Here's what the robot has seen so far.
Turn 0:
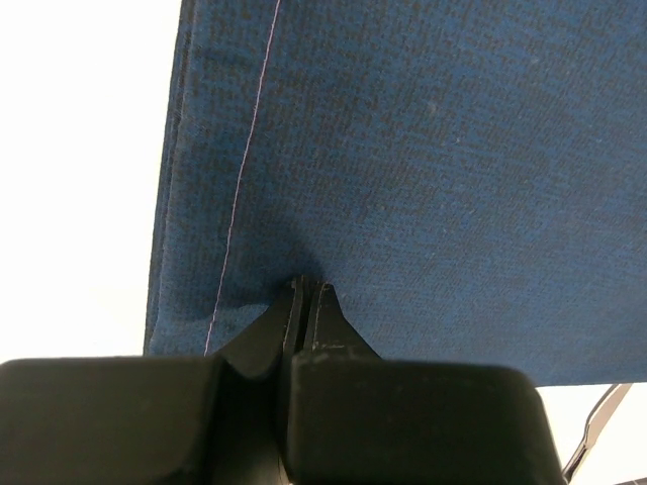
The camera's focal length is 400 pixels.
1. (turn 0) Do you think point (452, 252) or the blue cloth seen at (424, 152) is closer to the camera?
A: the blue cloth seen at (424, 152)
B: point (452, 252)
A
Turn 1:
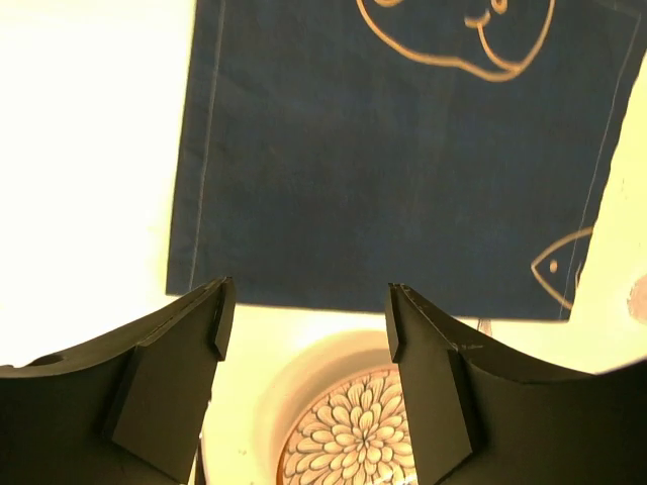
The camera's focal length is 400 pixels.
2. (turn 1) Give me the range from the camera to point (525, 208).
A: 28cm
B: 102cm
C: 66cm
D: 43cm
D
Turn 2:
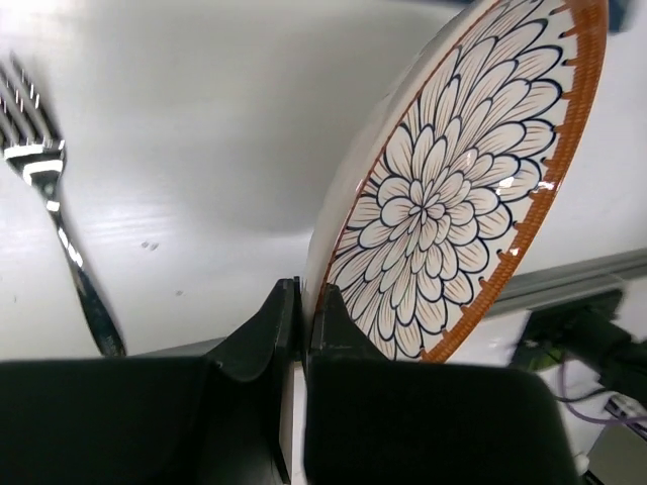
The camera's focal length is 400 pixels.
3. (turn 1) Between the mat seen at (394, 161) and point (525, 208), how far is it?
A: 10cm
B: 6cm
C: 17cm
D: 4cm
C
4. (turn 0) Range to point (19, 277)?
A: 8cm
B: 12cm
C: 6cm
B
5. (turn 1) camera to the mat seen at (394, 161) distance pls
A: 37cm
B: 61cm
A
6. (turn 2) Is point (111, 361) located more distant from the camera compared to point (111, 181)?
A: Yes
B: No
B
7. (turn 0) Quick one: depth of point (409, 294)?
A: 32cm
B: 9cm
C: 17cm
C
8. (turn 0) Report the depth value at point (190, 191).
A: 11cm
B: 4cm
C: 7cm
A
